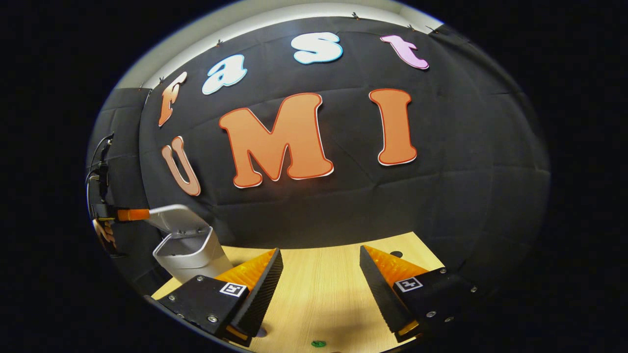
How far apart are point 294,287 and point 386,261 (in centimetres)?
55.3

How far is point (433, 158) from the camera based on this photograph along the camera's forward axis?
0.497 metres

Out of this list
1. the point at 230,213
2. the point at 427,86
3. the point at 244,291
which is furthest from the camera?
the point at 230,213

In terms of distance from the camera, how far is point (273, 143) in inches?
20.50

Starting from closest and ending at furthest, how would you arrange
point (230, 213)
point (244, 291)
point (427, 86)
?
point (244, 291), point (427, 86), point (230, 213)

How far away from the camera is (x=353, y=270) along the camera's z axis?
527 millimetres

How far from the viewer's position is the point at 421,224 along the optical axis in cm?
60.0

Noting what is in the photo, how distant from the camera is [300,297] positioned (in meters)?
0.415

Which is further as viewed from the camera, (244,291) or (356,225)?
(356,225)

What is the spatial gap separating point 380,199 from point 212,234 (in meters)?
0.628

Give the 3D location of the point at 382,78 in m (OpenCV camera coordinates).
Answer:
(0.247, -0.428, 0.424)

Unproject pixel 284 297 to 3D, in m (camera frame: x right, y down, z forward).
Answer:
(-0.115, 0.484, 0.417)

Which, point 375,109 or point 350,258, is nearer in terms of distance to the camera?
point 375,109

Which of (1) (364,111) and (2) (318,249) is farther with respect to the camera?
(2) (318,249)

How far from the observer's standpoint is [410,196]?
1.827ft

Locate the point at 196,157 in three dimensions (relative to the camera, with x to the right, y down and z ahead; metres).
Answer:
(-0.514, -0.112, 0.529)

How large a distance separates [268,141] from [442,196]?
30.62 inches

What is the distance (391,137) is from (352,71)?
0.313 m

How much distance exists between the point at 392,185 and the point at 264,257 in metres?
0.545

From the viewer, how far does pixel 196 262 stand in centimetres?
26.2

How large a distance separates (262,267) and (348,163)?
47.9 centimetres

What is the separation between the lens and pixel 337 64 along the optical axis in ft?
1.407

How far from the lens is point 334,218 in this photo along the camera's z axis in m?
0.611
